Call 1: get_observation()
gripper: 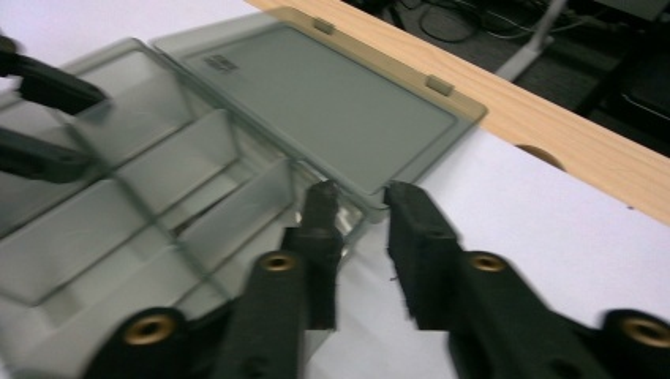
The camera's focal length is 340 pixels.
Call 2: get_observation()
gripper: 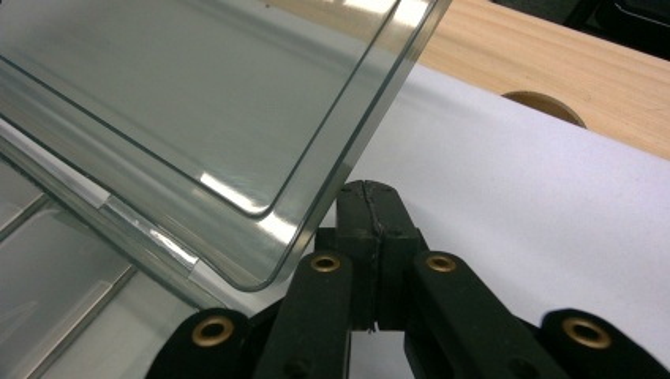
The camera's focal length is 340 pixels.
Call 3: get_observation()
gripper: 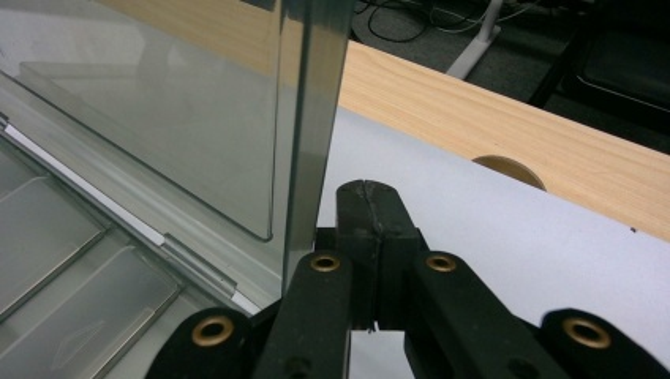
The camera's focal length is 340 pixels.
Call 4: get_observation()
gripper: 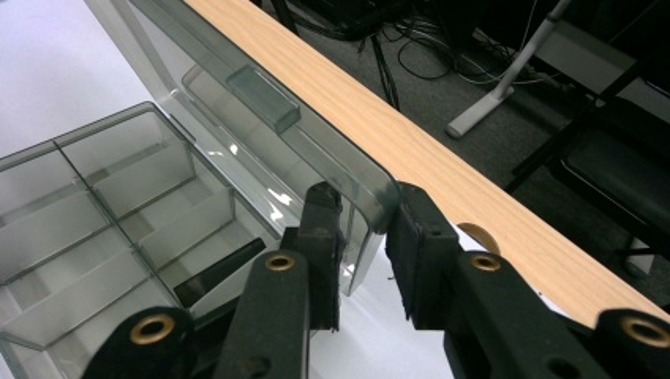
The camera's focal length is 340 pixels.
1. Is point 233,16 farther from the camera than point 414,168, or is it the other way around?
point 233,16
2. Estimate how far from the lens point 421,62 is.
1.597m
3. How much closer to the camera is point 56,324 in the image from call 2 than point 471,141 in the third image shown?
0.128m
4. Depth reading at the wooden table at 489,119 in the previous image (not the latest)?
0.238m
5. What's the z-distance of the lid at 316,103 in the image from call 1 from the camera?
0.246m
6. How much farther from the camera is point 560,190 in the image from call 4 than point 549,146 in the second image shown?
1.171m
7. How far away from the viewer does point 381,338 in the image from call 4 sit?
0.224m
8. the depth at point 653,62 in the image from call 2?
0.188m
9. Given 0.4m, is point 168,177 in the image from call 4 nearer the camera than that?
yes
